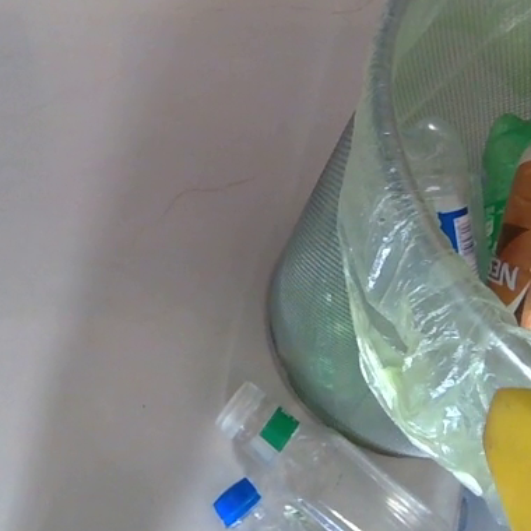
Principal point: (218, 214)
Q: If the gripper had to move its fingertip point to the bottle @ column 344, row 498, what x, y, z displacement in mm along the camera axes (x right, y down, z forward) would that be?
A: (83, 155, 272)
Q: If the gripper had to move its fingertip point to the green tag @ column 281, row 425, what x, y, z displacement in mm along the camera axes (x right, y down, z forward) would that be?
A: (42, 113, 290)
